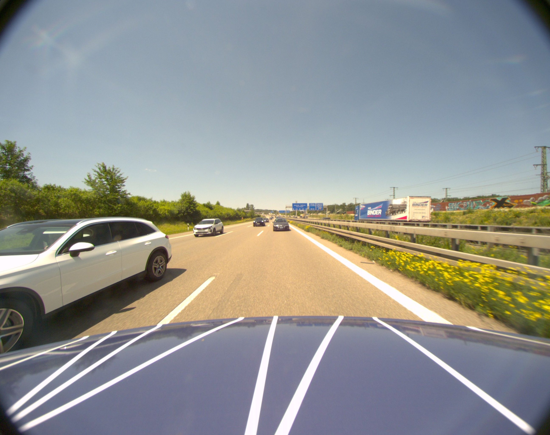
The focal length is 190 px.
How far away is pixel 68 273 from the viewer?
288 centimetres

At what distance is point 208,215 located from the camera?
56.4 meters

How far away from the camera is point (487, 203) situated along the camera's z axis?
34899mm

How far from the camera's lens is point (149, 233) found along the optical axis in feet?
16.7

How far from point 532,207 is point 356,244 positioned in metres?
38.9

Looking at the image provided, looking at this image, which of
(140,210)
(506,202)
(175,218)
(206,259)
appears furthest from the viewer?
(175,218)

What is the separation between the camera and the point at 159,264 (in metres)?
4.97

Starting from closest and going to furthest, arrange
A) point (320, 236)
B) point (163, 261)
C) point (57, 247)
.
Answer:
point (57, 247)
point (163, 261)
point (320, 236)

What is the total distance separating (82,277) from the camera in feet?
9.97

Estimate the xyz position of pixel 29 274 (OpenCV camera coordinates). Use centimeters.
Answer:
(-320, 71, 251)

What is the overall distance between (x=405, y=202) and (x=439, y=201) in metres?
3.27

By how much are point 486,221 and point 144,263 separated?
1765 inches

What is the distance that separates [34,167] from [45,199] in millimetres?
3768

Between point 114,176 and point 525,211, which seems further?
point 525,211

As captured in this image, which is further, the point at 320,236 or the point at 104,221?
the point at 104,221

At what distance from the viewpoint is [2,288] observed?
2.23 metres

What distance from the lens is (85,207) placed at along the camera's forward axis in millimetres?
22647

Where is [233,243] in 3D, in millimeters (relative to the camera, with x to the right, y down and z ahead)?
(-2842, 1562, 12956)

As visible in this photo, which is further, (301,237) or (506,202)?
(506,202)

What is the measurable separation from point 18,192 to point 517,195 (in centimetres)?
6189

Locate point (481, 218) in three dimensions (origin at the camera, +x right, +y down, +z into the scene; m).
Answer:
(34.56, -0.18, 32.46)

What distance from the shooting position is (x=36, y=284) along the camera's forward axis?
249cm

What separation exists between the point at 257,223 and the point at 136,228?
96.6ft
